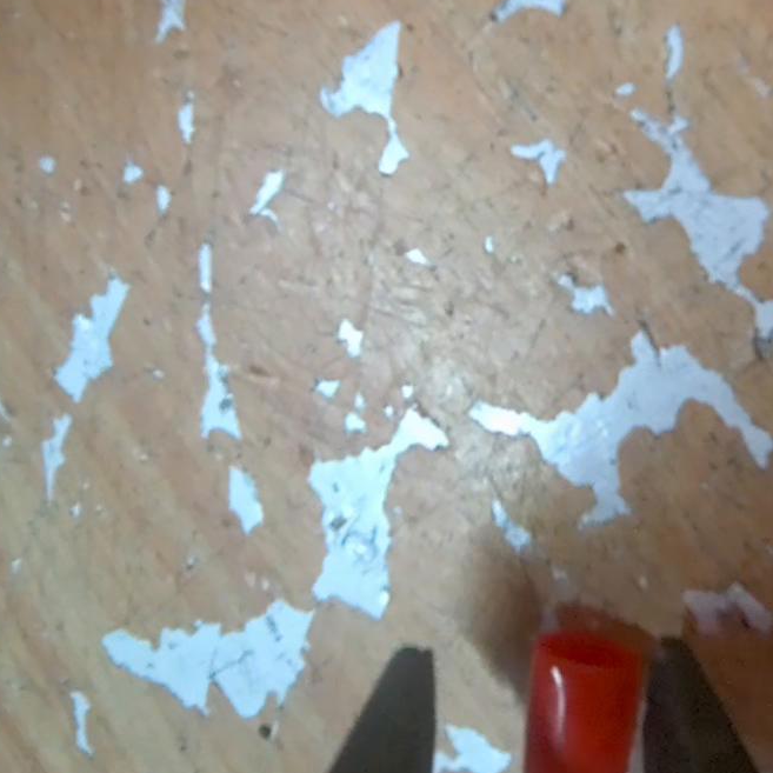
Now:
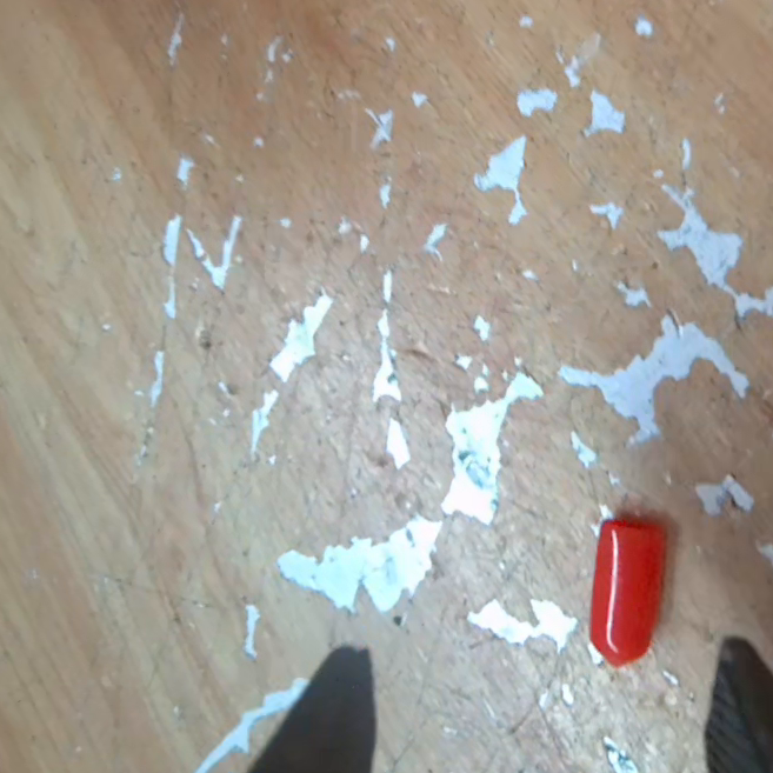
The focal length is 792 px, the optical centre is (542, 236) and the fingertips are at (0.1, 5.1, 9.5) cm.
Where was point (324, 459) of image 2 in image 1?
[145, 514]
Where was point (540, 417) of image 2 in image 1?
[446, 476]
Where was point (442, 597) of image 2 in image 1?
[323, 707]
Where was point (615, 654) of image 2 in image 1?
out of view
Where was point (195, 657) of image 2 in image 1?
[19, 746]
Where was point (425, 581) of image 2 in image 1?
[298, 685]
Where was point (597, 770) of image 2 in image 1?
out of view
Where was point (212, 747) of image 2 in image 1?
out of view
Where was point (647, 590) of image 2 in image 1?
[607, 753]
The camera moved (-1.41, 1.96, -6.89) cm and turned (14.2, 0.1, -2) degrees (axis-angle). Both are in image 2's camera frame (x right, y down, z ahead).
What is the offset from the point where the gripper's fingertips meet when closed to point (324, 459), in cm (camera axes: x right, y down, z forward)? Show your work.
In image 1: (145, 514)
Lens distortion: small
Without the rotation = (145, 514) rotated by (-14.2, -0.1, 2) degrees = (77, 744)
Parallax in y = 744 - 459 = 285 px
Pixels from centre = 744 - 236 = 508 px
Depth = (focal length × move down - pixels from centre × move ahead) / parallax = (792 × 1.96 - 508 × (-6.89)) / 285 = (1552.32 - (-3500.12)) / 285 = 5052.44 / 285 = 17.7 cm
Right of the camera ≈ -4.9 cm
Down from the camera ≈ 4.6 cm
From the fingertips = (right, down, depth) - fingertips = (-4.9, 4.6, 17.7) - (0.1, 5.1, 9.5) = (-5.0, -0.5, 8.2) cm
Between the fingers? no
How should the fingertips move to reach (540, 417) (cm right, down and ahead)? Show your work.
In image 1: (446, 476)
Lens distortion: small
Without the rotation = (446, 476) rotated by (-14.2, -0.1, 2) degrees = (420, 709)
Parallax in y = 709 - 417 = 292 px
Pixels from centre = 709 - 236 = 473 px
Depth = (focal length × move down - pixels from centre × move ahead) / parallax = (792 × 1.96 - 473 × (-6.89)) / 292 = (1552.32 - (-3258.97)) / 292 = 4811.29 / 292 = 16.5 cm
Right of the camera ≈ 0.0 cm
Down from the camera ≈ 3.5 cm
From the fingertips = (right, down, depth) - fingertips = (0.0, 3.5, 16.5) - (0.1, 5.1, 9.5) = (-0.1, -1.6, 7.0) cm
Between the fingers? no
